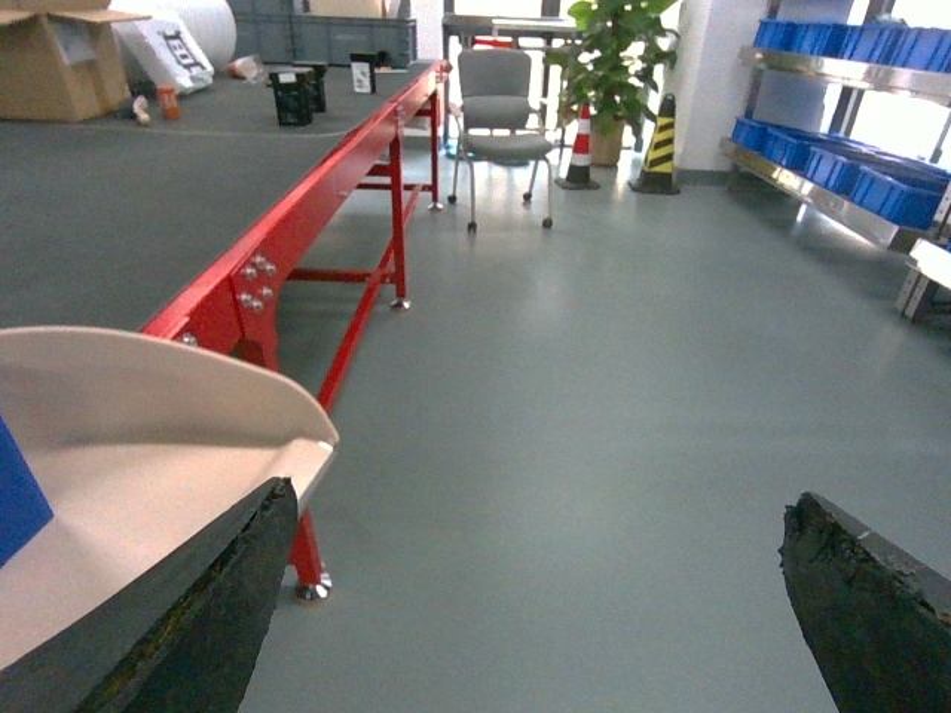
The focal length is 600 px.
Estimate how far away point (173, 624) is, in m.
0.067
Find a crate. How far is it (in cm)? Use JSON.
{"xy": [902, 204], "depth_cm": 251.7}
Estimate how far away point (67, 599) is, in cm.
22.0
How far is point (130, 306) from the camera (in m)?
0.710
